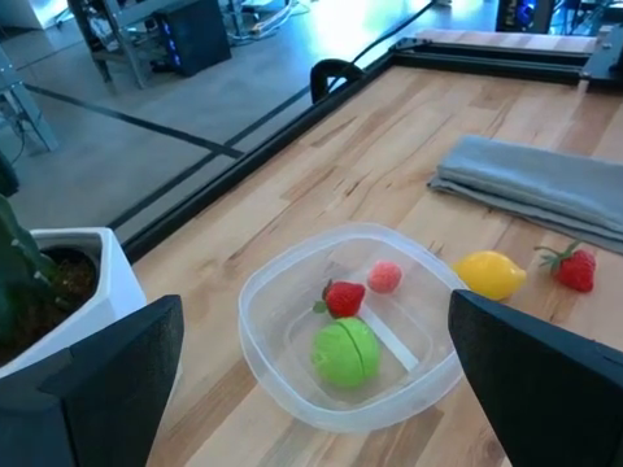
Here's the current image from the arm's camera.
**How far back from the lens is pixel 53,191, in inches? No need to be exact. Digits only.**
97

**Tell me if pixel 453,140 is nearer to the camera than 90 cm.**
yes

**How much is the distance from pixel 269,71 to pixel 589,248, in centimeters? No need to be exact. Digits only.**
336

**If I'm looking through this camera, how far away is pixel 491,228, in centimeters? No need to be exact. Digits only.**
45

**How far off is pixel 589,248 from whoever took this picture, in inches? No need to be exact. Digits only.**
16

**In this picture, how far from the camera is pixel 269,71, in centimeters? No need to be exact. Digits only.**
343

